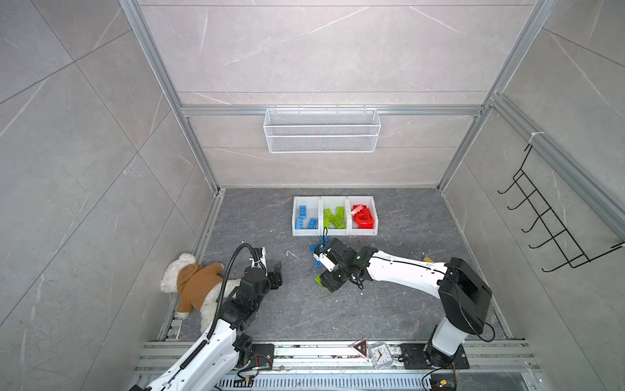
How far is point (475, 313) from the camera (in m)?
0.459
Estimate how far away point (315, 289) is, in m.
0.895
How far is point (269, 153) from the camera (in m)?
0.958
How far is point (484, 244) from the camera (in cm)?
97.7
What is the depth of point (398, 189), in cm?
123.4
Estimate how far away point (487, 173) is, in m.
0.963
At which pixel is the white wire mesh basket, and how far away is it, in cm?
(358, 134), 90.0 cm
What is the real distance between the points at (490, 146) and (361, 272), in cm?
78.2
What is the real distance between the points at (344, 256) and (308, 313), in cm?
30.9
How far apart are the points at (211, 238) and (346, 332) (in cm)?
67.7
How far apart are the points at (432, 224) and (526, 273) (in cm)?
37.8
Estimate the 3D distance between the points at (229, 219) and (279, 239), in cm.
27.3
